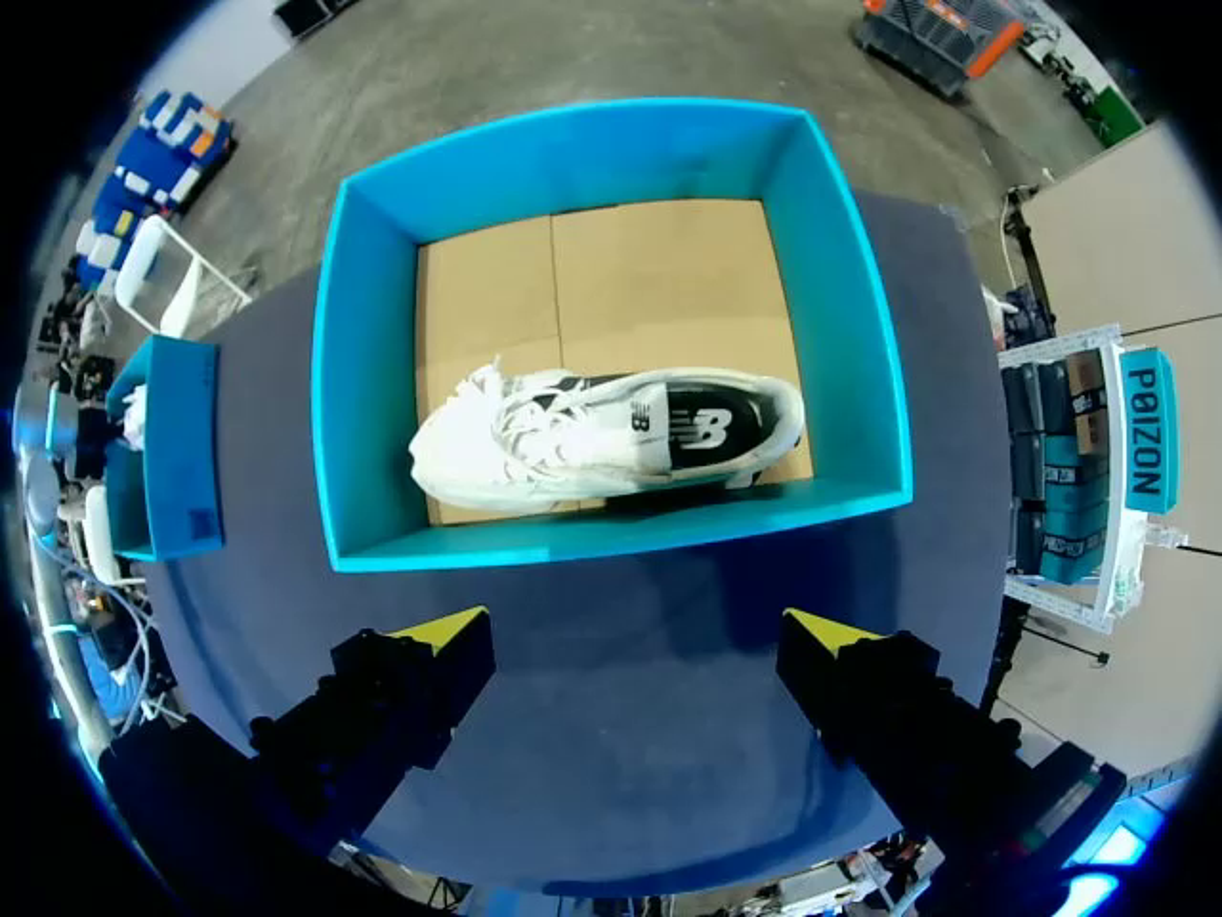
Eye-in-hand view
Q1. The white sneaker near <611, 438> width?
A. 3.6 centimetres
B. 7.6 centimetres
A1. B. 7.6 centimetres

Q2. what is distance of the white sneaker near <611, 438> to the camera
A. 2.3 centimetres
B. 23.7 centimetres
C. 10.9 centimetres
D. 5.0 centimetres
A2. B. 23.7 centimetres

